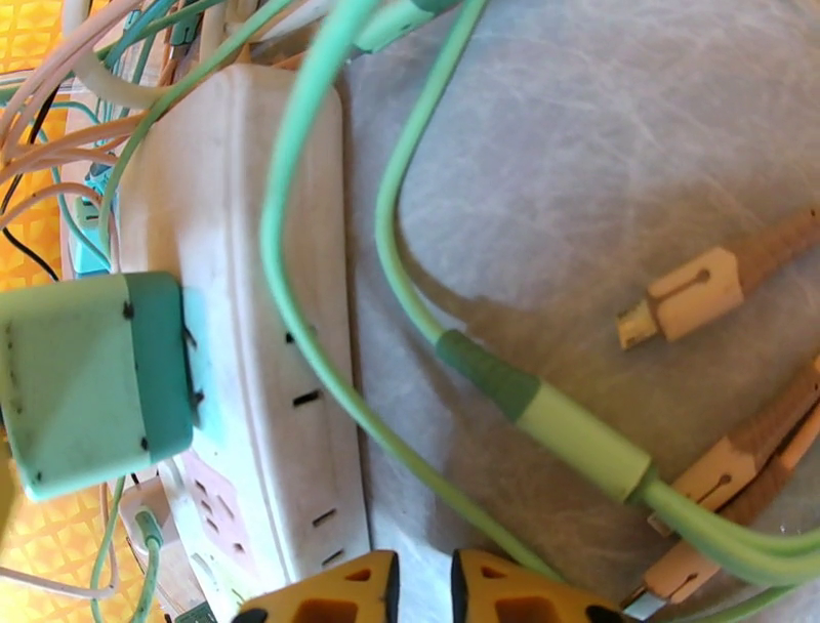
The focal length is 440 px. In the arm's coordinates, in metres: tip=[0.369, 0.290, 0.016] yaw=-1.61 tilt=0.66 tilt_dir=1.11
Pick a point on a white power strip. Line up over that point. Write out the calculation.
White power strip: at (265, 496)
Spot straight below the gripper: (445, 538)
Offset right in the image ≈ -0.025 m
Offset up in the image ≈ 0.018 m
Image right, in the arm's axes = (cos(yaw), sin(yaw)) = (cos(-1.61), sin(-1.61)) = (-0.039, -0.999)
Image up, in the arm's axes = (-sin(yaw), cos(yaw)) = (0.999, -0.039)
Move = offset right × image right + offset up × image up = -0.025 × (-0.039, -0.999) + 0.018 × (0.999, -0.039) = (0.019, 0.024) m
Target = tip + move = (0.369, 0.290) + (0.019, 0.024) = (0.388, 0.314) m
Length of the move = √(0.019² + 0.024²) = 0.031 m
Lined up before the move (within 0.02 m)? 0.031 ≥ 0.02, so no
